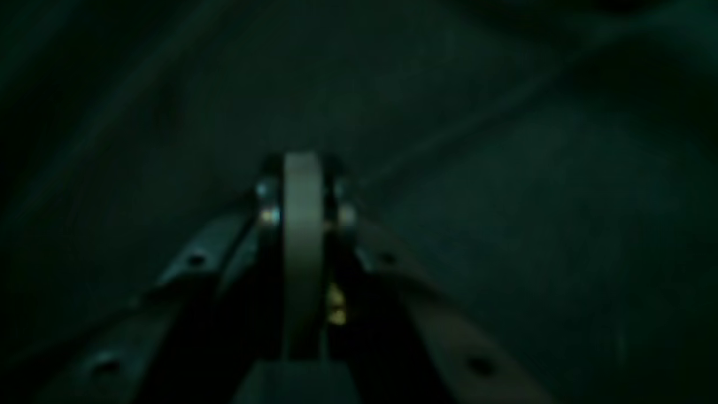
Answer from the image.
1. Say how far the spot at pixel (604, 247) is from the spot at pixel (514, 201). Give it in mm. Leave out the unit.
28
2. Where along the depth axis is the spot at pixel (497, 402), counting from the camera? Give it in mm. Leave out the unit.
60
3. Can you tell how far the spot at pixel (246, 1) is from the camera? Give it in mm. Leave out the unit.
184
